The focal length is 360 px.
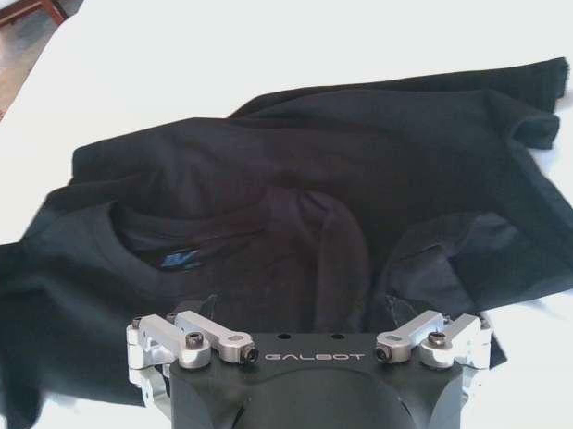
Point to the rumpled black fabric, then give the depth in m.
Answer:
(317, 179), 0.328 m

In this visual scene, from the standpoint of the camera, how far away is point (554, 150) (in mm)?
267

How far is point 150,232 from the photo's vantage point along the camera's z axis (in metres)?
0.345

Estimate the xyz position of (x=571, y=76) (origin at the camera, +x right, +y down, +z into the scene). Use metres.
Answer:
(0.231, -0.112, 0.295)

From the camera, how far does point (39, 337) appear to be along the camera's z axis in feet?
1.016

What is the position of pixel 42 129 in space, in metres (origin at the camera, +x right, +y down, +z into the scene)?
(-0.385, -0.134, 0.566)

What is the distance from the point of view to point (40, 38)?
2813 millimetres

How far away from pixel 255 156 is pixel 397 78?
165 mm

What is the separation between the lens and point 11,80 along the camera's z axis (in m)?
2.553

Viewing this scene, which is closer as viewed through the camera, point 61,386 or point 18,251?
point 61,386

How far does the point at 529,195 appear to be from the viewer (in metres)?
0.247

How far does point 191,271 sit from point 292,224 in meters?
0.097

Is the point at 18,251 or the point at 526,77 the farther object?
the point at 18,251

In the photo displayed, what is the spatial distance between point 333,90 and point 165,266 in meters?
0.248

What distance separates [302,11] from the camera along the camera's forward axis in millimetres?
476

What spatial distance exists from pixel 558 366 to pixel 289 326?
6.52 inches

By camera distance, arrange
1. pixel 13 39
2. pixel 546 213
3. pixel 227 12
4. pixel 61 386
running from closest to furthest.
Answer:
pixel 546 213 → pixel 61 386 → pixel 227 12 → pixel 13 39

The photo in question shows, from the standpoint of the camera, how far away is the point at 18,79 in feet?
8.136
